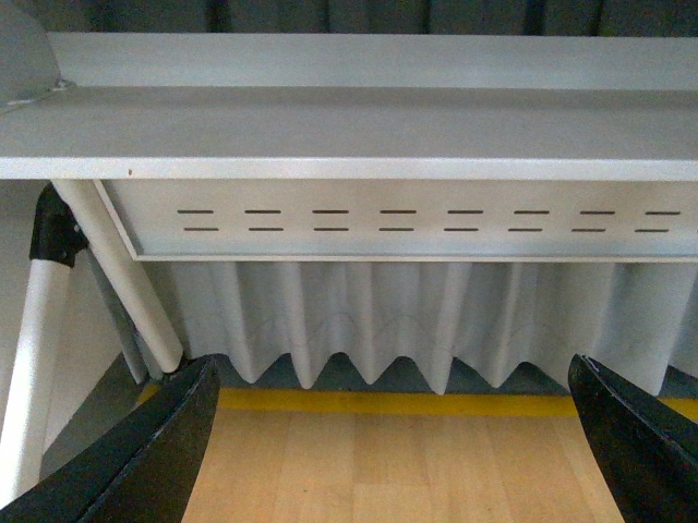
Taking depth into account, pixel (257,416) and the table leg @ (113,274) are fifteen inches apart.
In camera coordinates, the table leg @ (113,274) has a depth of twenty-three inches.
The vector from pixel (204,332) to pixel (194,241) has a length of ten inches.
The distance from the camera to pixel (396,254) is twenty-four inches.
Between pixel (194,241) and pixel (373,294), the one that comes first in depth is pixel (194,241).
